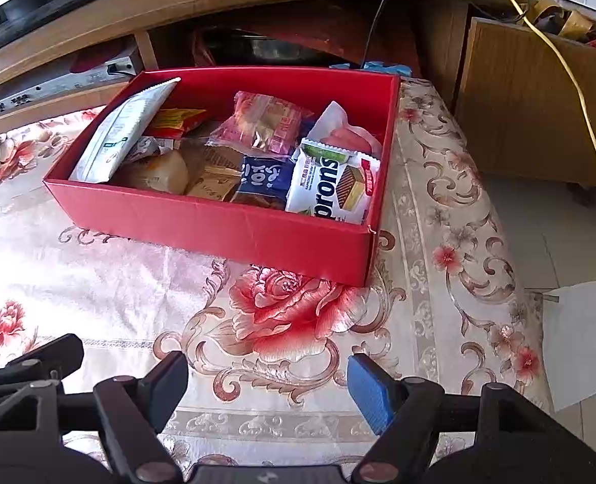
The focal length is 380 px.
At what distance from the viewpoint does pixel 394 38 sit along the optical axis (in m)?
0.532

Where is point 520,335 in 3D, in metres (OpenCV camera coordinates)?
(0.165, 0.065, 0.239)

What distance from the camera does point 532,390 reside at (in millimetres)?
216

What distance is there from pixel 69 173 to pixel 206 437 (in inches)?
10.14

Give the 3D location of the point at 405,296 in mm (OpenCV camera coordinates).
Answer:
(78, 38, 265)

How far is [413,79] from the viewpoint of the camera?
1.329 feet

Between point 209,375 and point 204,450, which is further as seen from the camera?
point 209,375

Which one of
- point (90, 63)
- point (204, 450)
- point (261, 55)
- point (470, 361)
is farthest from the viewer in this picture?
point (261, 55)

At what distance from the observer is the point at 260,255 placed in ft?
0.898

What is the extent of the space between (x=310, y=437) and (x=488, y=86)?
1.433ft

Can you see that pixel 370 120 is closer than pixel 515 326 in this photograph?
No

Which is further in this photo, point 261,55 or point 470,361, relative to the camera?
point 261,55

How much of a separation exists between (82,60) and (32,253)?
0.311 meters

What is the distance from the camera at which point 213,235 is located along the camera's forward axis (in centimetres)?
26.8

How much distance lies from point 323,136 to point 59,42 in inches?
14.05

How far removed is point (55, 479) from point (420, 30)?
675mm

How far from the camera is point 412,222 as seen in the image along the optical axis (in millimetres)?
301

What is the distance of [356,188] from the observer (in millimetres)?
263

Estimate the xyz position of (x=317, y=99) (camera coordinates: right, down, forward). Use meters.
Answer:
(0.021, -0.140, 0.354)

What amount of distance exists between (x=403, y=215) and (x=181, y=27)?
1.321 ft

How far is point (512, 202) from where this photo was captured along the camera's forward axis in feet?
2.095

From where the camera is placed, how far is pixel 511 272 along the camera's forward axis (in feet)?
0.877

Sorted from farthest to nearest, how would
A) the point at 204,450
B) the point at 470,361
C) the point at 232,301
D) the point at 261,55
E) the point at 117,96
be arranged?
the point at 261,55 > the point at 117,96 > the point at 232,301 > the point at 470,361 > the point at 204,450
